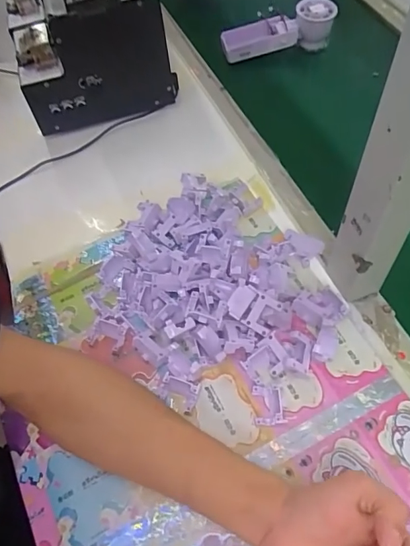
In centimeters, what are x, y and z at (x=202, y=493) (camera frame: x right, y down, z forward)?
(-0.2, 16.7, 34.1)

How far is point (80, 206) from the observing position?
0.605 m

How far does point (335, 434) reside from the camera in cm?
39.3

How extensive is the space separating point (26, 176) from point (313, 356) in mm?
415

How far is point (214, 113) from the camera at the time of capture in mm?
630

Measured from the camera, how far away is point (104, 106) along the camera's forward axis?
605 millimetres

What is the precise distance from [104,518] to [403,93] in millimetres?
384

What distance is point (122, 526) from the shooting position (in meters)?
0.369

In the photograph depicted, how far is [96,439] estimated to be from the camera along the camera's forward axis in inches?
14.33

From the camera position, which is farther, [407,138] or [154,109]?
[154,109]

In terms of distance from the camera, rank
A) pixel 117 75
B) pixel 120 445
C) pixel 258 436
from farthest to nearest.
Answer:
pixel 117 75, pixel 258 436, pixel 120 445

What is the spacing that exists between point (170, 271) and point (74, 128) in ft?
0.920

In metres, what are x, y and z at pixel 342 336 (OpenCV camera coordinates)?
(0.131, 0.061, 0.436)

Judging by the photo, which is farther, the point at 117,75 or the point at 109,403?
the point at 117,75

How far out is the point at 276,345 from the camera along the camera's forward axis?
16.73 inches

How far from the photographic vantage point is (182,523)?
368 millimetres

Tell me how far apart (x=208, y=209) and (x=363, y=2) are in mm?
555

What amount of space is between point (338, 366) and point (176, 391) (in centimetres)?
15.2

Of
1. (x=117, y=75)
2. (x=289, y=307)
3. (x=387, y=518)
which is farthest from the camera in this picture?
(x=117, y=75)

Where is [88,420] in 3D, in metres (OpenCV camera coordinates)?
(-0.093, 0.119, 0.365)

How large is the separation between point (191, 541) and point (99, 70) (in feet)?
1.715

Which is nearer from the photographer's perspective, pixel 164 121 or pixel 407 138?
pixel 407 138

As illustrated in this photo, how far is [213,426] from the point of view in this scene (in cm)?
40.7
